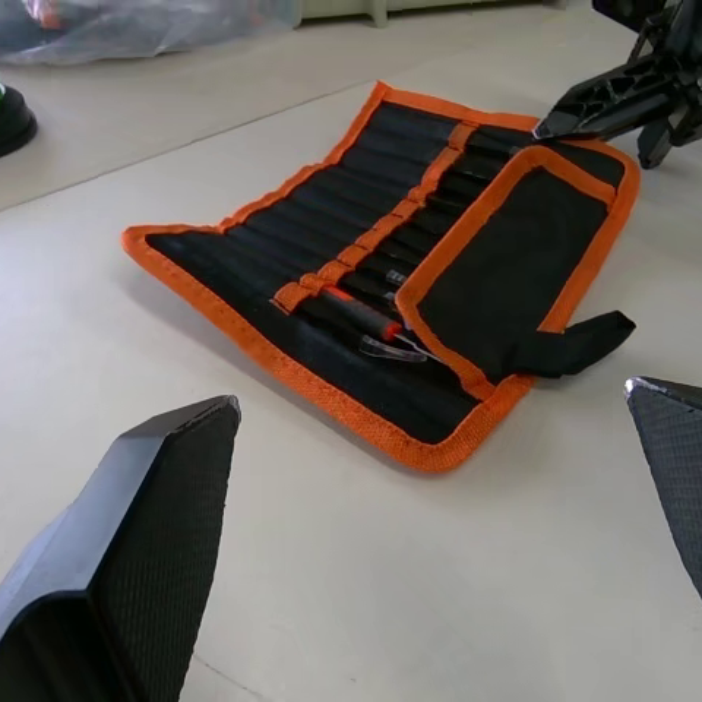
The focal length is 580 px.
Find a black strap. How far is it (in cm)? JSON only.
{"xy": [549, 354], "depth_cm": 22.2}
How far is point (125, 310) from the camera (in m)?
0.262
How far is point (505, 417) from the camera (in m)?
0.224
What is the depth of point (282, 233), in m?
0.281
